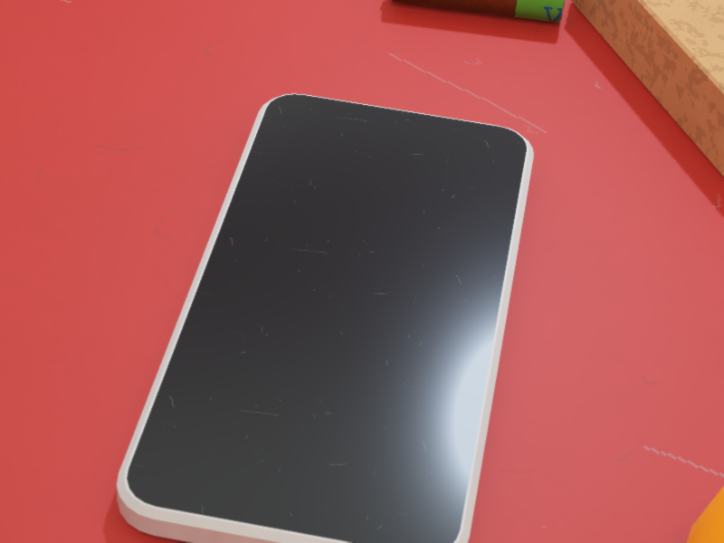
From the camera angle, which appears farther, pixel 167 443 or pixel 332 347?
pixel 332 347

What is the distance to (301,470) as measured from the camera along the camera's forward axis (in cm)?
34.9

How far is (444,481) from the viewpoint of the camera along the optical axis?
13.74 inches

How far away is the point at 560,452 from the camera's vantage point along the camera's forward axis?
36.9 cm

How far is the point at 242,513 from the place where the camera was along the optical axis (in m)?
0.34

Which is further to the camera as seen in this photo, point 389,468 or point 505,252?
point 505,252

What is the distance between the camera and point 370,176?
423mm

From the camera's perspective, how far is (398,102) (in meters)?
0.46

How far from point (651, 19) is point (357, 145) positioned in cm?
9.4

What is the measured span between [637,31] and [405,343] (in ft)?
0.47

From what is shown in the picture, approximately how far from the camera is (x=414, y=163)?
0.43 meters

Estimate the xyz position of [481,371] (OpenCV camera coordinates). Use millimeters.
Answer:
(26, 22, 374)

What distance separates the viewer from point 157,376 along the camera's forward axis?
1.207 ft

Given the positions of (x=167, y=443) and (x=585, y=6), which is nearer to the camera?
(x=167, y=443)

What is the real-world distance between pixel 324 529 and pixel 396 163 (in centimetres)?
12.1

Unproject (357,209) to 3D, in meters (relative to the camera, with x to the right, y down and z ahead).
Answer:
(-0.001, -0.015, 0.413)

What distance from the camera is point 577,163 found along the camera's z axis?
1.468ft

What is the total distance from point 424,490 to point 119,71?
0.17 m

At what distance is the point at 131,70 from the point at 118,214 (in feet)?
0.20

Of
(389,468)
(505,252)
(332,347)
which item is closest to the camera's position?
(389,468)

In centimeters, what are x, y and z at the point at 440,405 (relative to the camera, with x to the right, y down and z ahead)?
(1.7, 2.9, 36.5)

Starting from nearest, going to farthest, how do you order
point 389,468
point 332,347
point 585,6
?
point 389,468, point 332,347, point 585,6

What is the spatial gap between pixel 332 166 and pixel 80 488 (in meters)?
0.12
